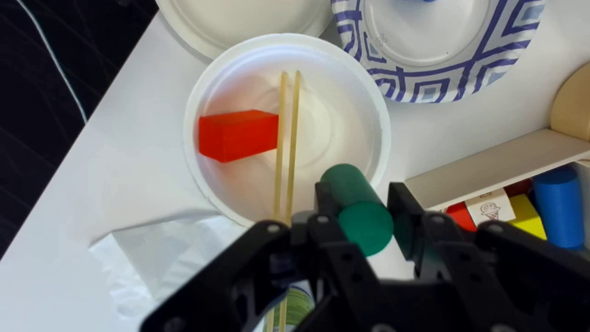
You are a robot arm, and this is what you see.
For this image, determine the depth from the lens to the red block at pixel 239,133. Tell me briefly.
Close to 24.9 cm.

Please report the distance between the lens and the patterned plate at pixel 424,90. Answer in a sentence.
I'd estimate 26.5 cm.

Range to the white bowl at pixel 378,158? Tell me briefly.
Close to 25.6 cm.

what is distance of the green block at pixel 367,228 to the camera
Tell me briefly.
Roughly 16.3 cm from the viewpoint.

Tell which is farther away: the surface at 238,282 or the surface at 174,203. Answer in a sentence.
I think the surface at 174,203.

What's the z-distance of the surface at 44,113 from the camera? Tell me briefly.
Somewhere near 99.2 cm.

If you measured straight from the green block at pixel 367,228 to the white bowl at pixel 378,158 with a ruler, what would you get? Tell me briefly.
Estimated: 10.3 cm.

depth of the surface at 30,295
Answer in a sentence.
I'd estimate 37.4 cm.

